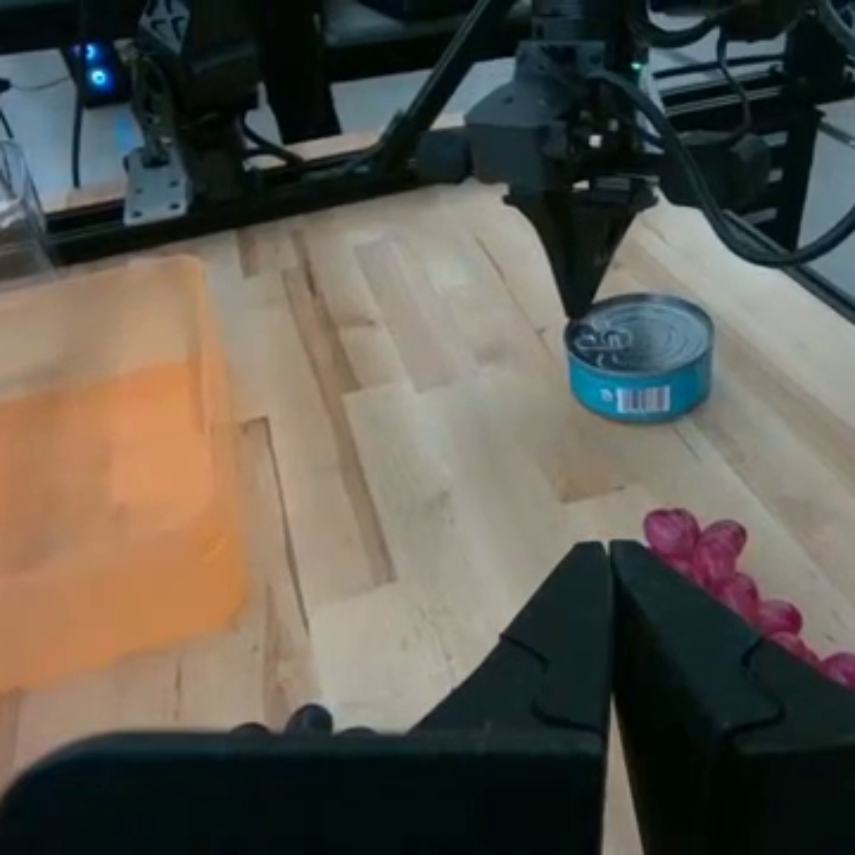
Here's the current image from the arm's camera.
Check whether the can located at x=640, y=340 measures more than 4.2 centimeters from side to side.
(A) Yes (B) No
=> A
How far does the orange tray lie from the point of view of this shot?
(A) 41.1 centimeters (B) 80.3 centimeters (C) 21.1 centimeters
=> A
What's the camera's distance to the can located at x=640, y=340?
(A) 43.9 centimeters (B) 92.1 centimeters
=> A
